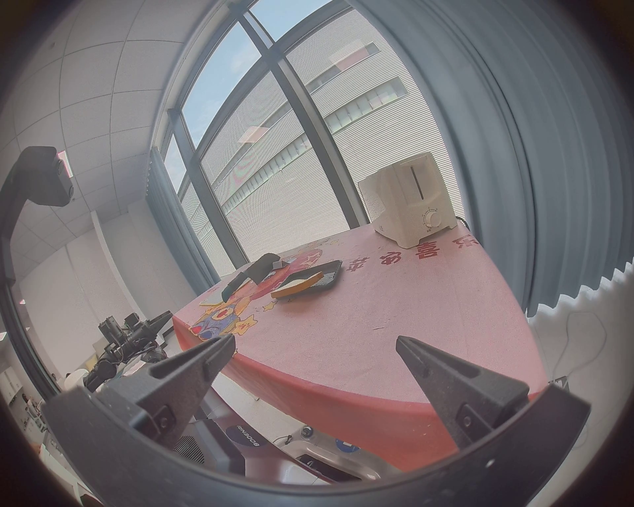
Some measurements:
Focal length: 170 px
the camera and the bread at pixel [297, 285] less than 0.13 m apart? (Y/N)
N
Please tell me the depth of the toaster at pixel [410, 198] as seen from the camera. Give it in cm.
Somewhere near 28.3 cm.
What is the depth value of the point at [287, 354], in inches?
It's roughly 7.7 in from the lens.
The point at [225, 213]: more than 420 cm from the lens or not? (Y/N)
N
